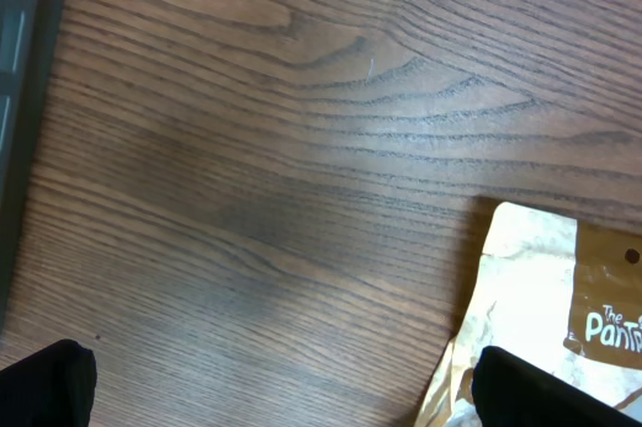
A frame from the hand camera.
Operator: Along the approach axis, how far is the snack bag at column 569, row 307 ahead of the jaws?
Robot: 10.3 cm
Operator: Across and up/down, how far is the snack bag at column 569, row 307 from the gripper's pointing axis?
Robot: 15.8 cm to the right, then 6.4 cm down
